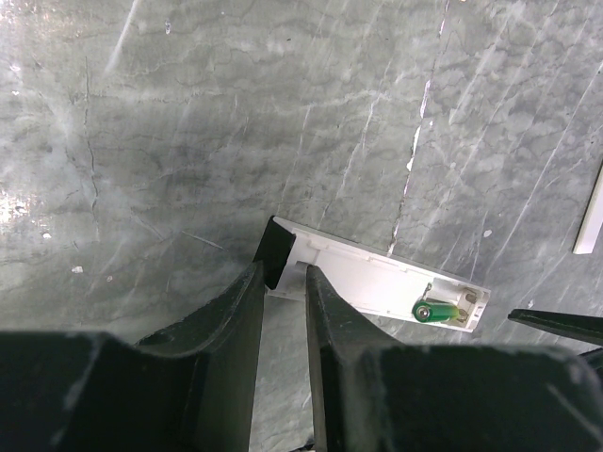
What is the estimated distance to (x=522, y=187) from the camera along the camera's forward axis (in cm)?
25.0

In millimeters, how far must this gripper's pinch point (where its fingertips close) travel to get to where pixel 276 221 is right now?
21

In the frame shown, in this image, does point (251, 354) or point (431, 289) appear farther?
point (431, 289)

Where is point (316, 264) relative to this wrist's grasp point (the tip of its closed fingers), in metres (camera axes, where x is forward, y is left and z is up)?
(0.003, -0.012, 0.003)

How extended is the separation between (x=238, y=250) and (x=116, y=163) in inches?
2.32

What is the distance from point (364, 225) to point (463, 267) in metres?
0.095

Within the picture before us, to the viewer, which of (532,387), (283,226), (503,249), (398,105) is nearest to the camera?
(532,387)

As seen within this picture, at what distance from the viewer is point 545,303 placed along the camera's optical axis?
316mm

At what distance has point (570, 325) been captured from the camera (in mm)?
148

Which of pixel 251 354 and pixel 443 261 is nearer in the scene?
pixel 251 354

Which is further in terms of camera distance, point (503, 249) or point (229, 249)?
point (503, 249)

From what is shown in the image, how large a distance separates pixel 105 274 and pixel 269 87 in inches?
3.73

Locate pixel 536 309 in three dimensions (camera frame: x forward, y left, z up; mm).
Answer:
(312, -202, -69)

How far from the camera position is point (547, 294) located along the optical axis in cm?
31.4

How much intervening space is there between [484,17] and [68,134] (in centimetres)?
20.1

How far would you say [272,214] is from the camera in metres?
0.162

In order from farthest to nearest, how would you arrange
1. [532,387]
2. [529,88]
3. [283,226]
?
[529,88] → [283,226] → [532,387]

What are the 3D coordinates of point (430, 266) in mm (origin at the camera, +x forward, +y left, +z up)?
(225, -79, -23)

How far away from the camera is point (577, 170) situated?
10.98 inches

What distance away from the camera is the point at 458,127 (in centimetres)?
20.3

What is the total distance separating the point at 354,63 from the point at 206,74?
0.066m

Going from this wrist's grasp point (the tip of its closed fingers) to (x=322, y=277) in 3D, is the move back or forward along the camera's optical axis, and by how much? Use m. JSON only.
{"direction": "back", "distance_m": 0.021}

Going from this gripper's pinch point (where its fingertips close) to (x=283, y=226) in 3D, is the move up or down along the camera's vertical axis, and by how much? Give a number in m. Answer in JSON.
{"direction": "up", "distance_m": 0.018}

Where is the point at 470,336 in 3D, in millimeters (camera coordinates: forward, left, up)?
(271, -126, -80)

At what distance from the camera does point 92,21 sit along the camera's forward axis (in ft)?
0.368

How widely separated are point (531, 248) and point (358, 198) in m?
0.178

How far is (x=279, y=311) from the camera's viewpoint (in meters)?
0.179
